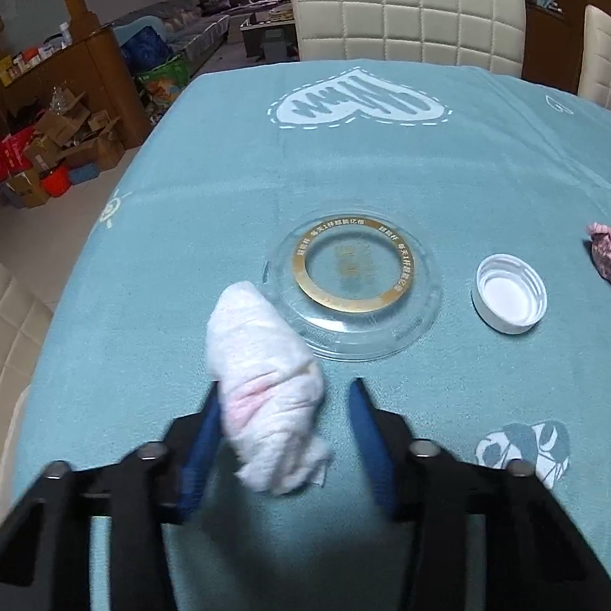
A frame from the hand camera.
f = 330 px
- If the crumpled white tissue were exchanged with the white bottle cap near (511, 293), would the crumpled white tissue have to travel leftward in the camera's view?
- No
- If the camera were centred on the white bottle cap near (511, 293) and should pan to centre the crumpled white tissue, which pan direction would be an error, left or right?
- Right
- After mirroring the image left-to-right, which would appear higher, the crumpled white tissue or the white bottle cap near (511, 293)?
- The white bottle cap
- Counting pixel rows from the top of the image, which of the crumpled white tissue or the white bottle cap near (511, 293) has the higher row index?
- The crumpled white tissue
